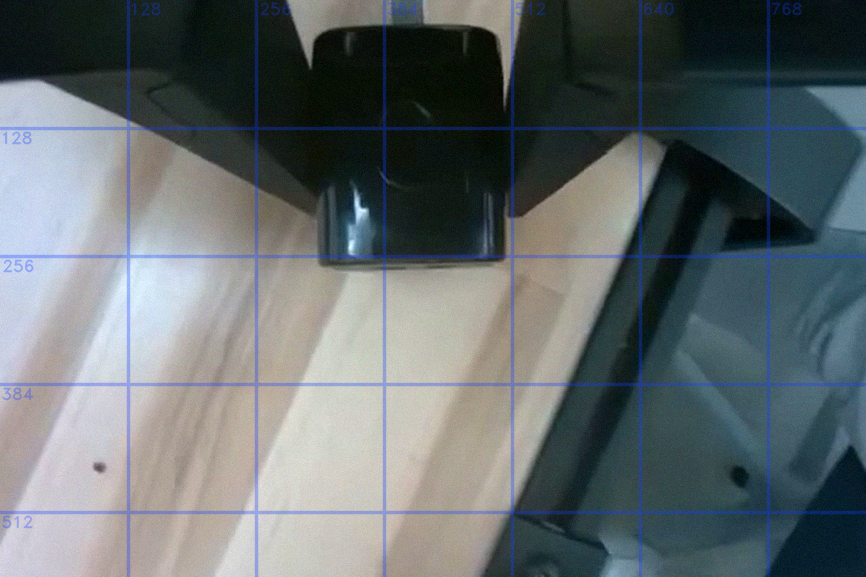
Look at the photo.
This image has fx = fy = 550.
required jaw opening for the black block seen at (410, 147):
3.0 cm
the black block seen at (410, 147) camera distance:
8.9 cm
